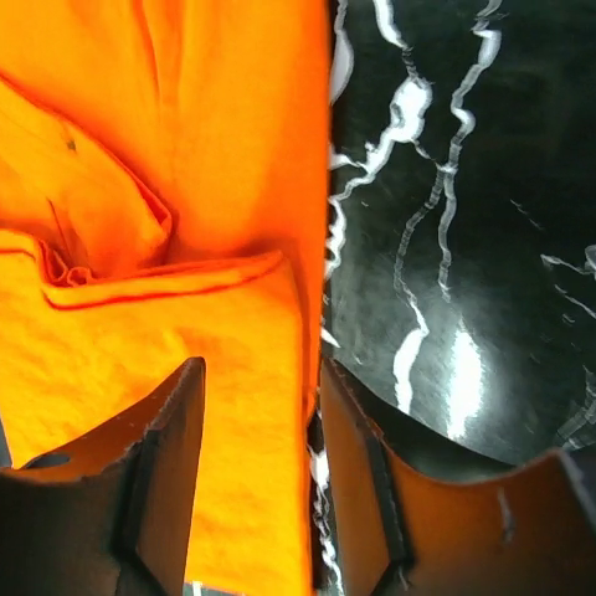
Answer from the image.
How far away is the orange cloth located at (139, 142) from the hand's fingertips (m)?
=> 0.117 meters
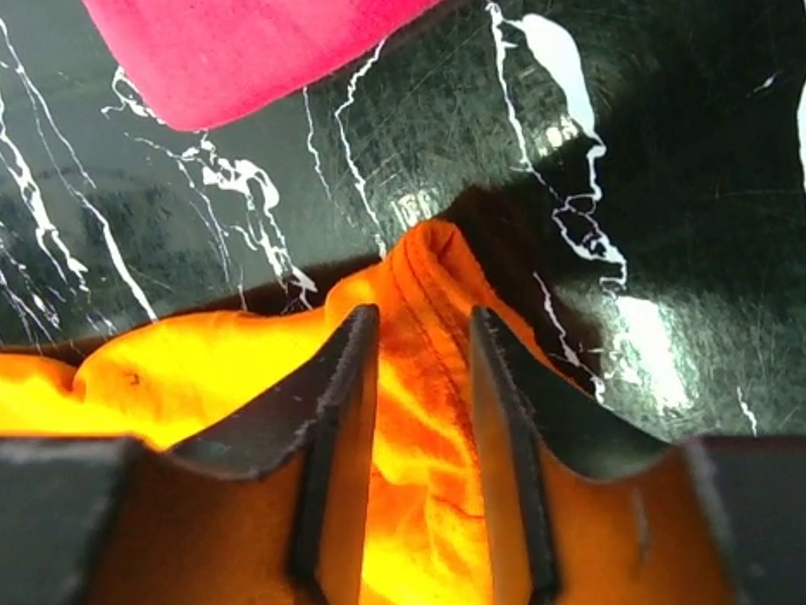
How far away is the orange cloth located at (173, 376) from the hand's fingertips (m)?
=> 0.145 meters
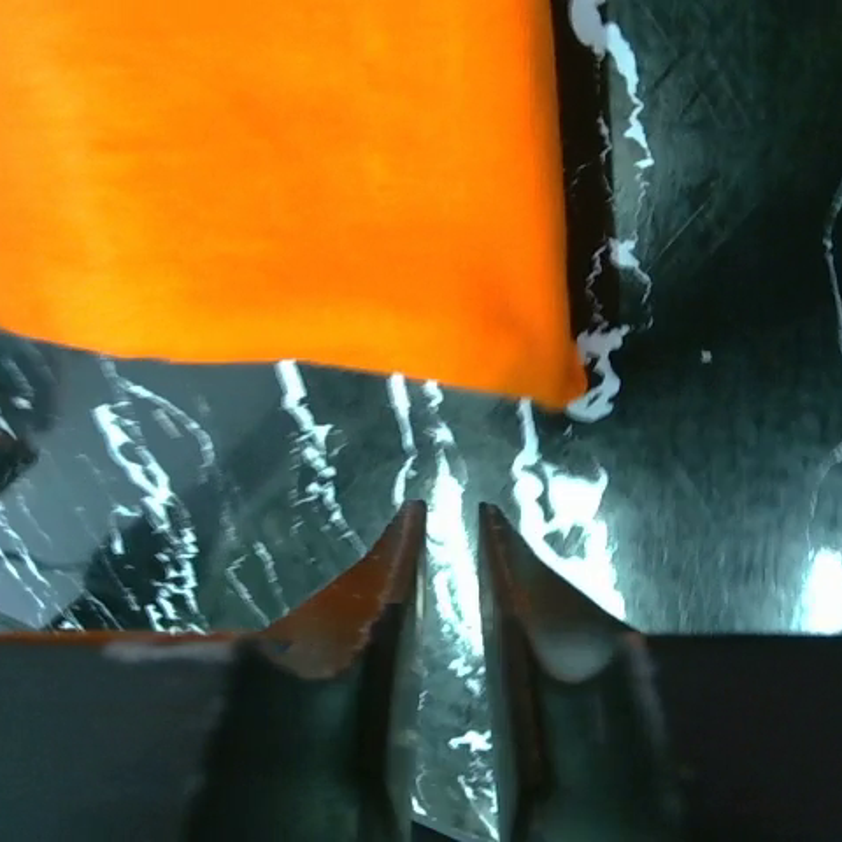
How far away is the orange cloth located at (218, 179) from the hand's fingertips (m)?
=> 0.083 meters
